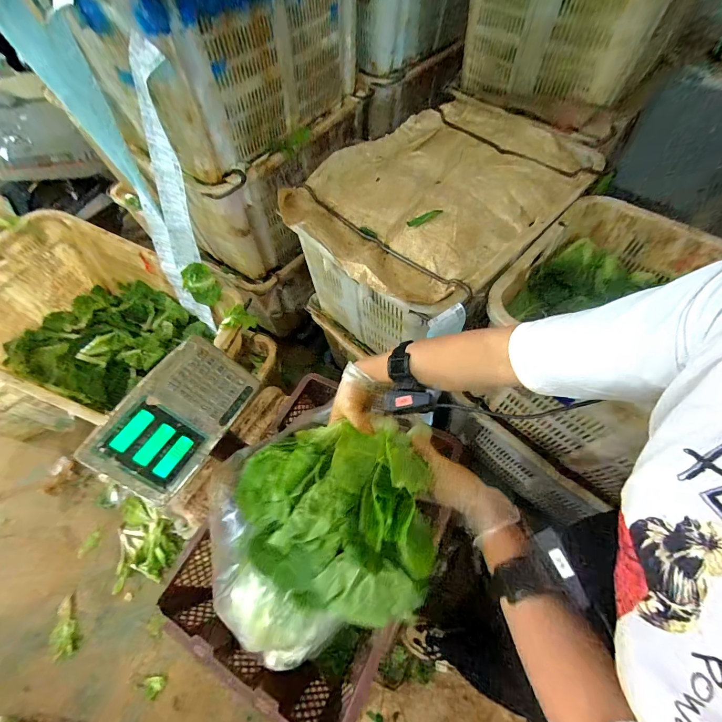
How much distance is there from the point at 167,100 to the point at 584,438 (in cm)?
104.9

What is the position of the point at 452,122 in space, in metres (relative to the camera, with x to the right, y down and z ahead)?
(0.259, -0.674, 0.943)

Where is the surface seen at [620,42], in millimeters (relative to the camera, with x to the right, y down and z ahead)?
(646, -791, 828)

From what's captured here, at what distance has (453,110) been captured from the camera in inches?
37.04

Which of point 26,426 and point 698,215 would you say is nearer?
point 26,426

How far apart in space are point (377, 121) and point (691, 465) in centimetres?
123.9

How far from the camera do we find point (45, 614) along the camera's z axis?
1054 millimetres

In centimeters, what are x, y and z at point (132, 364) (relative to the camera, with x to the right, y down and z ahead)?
(-71.1, 1.2, 103.9)

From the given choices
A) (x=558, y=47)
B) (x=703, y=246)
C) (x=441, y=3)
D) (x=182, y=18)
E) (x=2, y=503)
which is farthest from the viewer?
(x=2, y=503)

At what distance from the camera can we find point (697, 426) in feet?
0.70

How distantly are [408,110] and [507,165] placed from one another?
21.55 inches

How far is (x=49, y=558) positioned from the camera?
1172 millimetres

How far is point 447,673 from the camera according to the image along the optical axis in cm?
93.1

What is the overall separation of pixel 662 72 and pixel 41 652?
104.80 inches

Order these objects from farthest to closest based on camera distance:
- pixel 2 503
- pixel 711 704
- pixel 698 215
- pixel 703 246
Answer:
pixel 698 215
pixel 2 503
pixel 703 246
pixel 711 704

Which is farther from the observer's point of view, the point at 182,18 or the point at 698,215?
the point at 698,215

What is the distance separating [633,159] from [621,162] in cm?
4.6

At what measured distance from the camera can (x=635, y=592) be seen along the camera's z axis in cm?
24.7

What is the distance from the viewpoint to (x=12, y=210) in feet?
5.37

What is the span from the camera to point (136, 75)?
0.61 meters

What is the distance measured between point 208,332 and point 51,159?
4.141 feet

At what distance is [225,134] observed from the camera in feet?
2.53
